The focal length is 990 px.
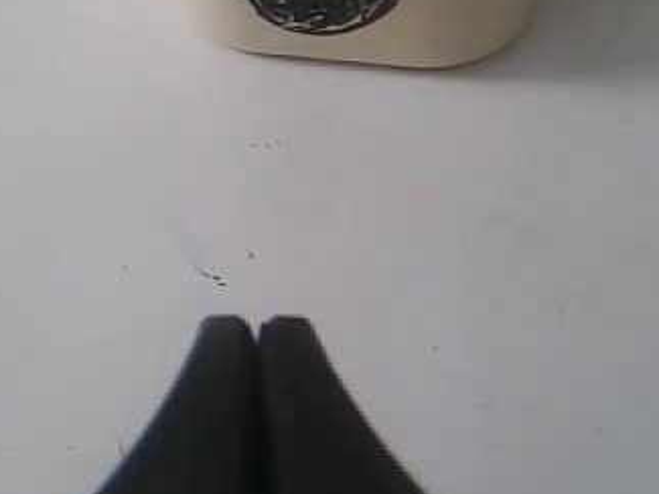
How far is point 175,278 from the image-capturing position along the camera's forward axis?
335 mm

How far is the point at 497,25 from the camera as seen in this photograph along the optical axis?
41.1 centimetres

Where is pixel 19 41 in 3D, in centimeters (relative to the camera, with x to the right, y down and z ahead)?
(-14.0, -9.3, 43.6)

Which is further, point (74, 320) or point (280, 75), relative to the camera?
point (280, 75)

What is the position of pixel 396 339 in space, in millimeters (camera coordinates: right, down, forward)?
(20, 28, 320)

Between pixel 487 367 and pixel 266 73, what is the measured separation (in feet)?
0.56

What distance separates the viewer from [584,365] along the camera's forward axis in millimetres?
315

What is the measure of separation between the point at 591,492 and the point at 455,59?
7.60 inches

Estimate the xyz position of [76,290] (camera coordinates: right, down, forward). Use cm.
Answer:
(-8.4, 1.5, 33.1)

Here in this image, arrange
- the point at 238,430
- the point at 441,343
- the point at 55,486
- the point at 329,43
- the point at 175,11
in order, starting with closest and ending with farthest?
the point at 238,430, the point at 55,486, the point at 441,343, the point at 329,43, the point at 175,11

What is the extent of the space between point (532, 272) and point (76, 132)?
0.597ft

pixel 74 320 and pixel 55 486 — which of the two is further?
pixel 74 320

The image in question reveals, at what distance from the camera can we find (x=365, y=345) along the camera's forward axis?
0.32m

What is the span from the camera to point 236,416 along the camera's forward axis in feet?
0.31

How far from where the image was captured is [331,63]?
0.42 meters

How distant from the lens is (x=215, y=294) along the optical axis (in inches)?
13.02

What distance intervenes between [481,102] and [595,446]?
0.16 metres

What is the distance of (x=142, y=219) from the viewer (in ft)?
1.17

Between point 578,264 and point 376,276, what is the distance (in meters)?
0.07

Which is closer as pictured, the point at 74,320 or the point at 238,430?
the point at 238,430

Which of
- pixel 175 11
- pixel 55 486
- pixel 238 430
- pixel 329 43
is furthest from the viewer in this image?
pixel 175 11

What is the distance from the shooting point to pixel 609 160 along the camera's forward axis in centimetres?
38.2

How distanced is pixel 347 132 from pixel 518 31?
10.5 cm
